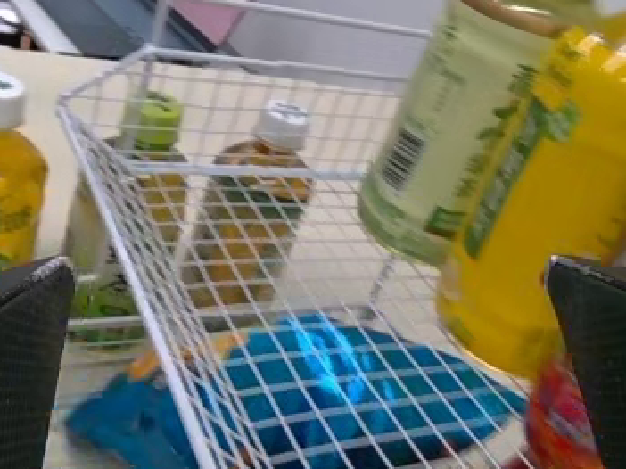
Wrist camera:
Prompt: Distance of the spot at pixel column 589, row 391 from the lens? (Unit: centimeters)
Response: 9.7 centimetres.

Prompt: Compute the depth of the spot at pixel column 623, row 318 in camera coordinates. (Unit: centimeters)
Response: 8.8 centimetres.

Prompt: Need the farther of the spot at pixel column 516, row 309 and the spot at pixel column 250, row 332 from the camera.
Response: The spot at pixel column 250, row 332.

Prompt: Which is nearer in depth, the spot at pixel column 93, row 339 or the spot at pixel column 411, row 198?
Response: The spot at pixel column 411, row 198.

